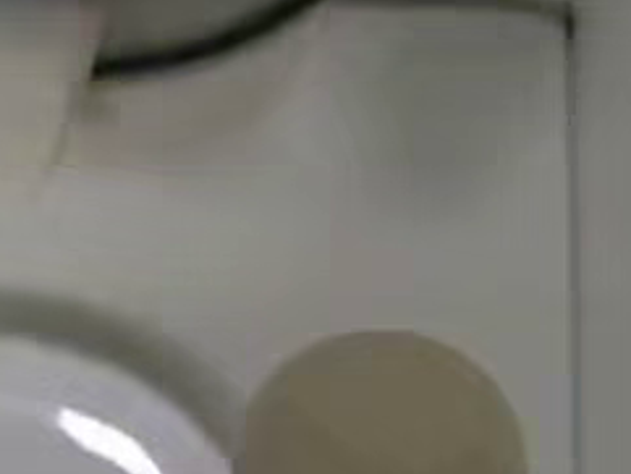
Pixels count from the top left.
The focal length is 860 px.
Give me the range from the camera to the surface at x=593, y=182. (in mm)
502 mm
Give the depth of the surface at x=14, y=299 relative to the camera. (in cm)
41.5 cm
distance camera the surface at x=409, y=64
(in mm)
491 mm
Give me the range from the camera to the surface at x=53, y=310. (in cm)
41.8 cm
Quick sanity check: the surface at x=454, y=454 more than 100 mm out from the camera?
Yes
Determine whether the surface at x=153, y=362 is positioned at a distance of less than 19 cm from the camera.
No
